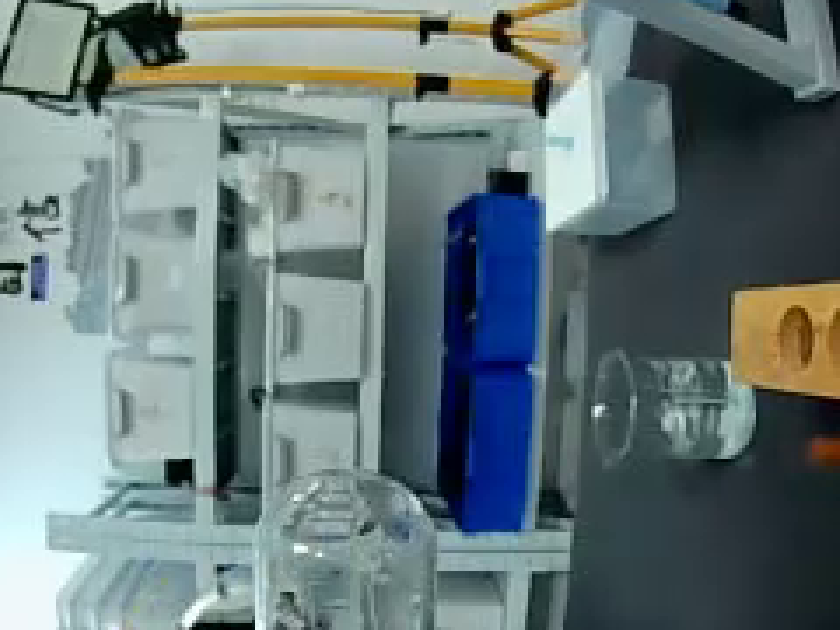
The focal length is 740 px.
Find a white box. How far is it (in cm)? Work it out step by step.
Pixel: (316, 313)
Endpoints: (316, 278), (316, 379)
Apparent span = 379 - 278 = 101 px
True span: about 24.2 cm
Depth = focal length * true span / apparent span = 740 * 24.2 / 101 = 177.3 cm
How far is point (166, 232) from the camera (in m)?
1.86
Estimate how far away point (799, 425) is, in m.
0.33
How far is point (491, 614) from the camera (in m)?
1.97
